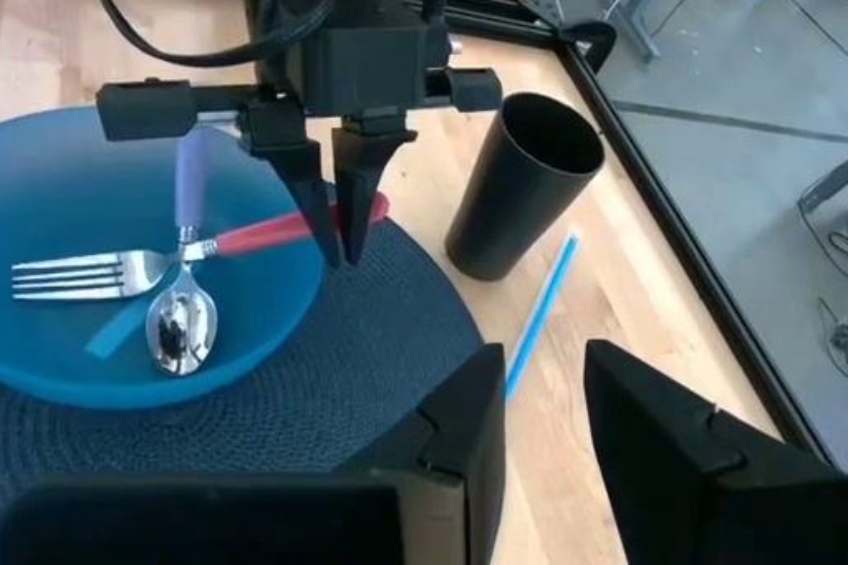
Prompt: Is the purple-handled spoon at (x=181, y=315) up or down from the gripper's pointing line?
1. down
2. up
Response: 1

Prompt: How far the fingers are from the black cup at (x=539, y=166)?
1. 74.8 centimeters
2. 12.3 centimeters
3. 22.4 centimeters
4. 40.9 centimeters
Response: 3

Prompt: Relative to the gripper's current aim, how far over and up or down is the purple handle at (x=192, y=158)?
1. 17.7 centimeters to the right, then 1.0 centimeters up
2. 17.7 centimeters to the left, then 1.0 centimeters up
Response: 2

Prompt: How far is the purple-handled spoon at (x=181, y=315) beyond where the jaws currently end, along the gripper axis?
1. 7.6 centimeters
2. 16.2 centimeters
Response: 2

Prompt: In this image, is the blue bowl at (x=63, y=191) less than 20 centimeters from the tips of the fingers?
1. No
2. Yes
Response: 1

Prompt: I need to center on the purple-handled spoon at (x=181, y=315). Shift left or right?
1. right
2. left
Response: 2

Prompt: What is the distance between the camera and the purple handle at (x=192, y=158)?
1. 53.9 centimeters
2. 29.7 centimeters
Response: 2

